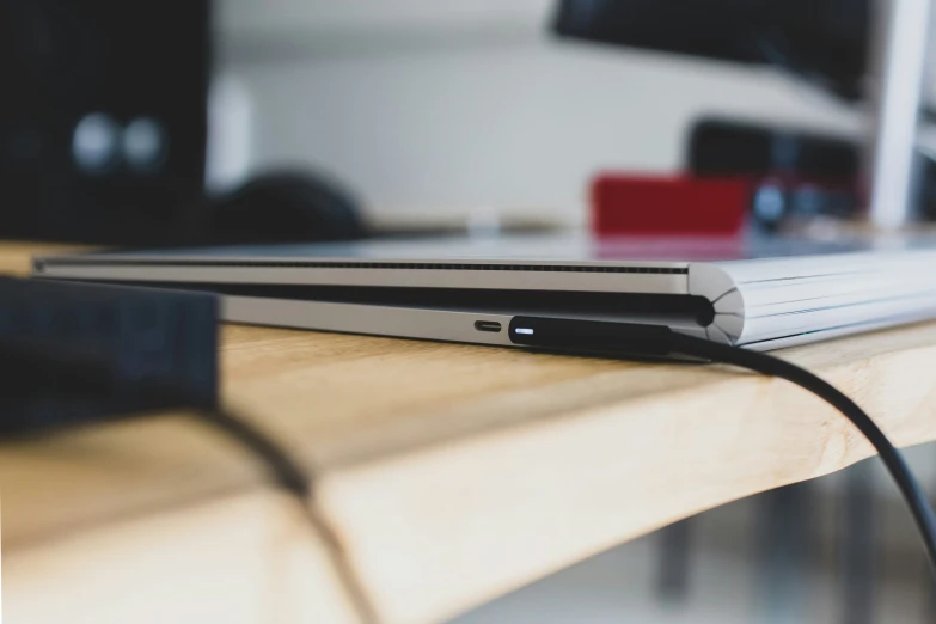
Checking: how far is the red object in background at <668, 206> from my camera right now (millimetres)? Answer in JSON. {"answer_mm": 1255}
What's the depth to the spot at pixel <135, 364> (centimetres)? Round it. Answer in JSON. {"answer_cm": 62}
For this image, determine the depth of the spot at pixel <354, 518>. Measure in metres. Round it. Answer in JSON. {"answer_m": 0.60}
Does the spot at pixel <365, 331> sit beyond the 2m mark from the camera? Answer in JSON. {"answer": false}
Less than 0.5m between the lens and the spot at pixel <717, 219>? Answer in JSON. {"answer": false}
